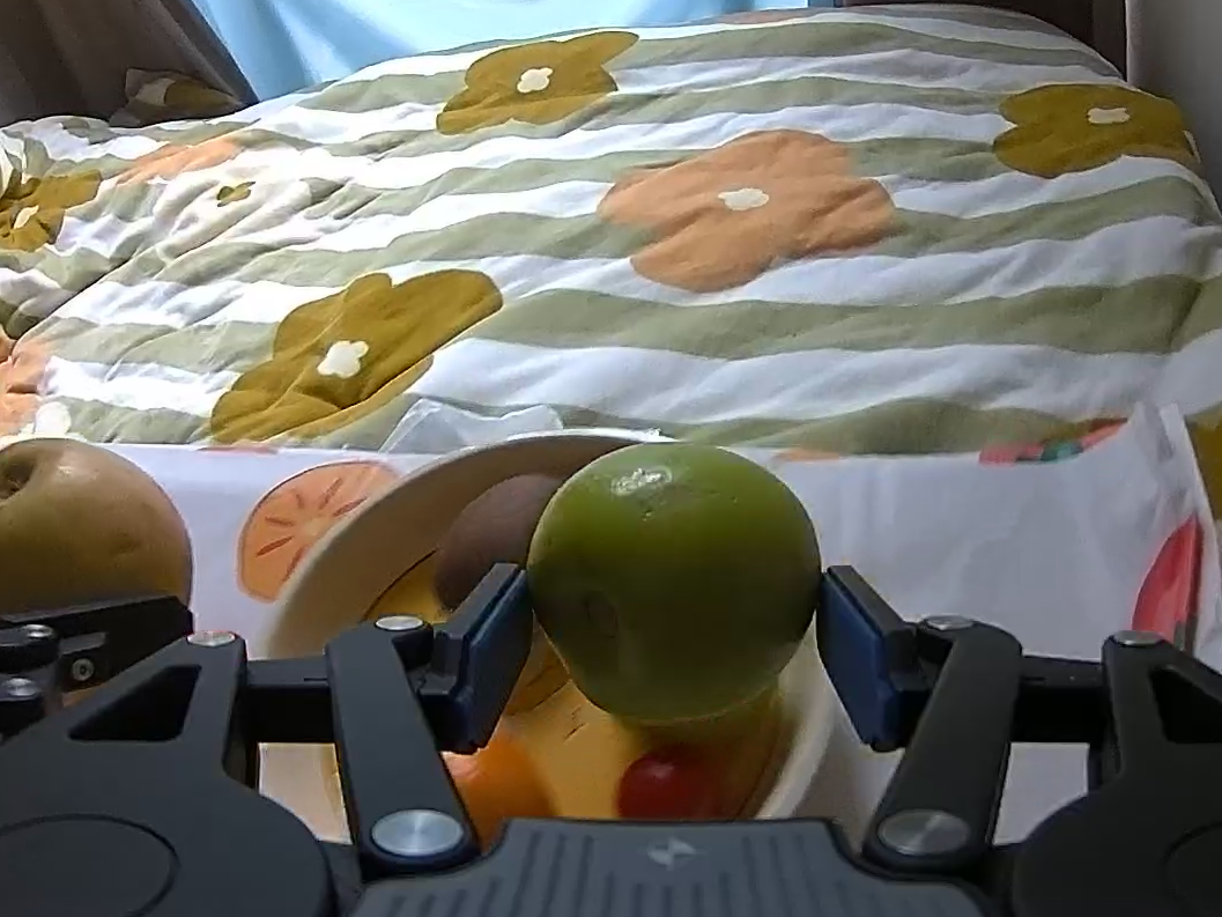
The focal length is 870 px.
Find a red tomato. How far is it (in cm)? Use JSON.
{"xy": [671, 782], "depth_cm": 22.7}
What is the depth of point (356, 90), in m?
1.25
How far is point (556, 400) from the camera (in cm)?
67.0
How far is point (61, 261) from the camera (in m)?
1.03
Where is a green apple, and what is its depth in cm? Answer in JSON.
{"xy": [671, 563], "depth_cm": 12.7}
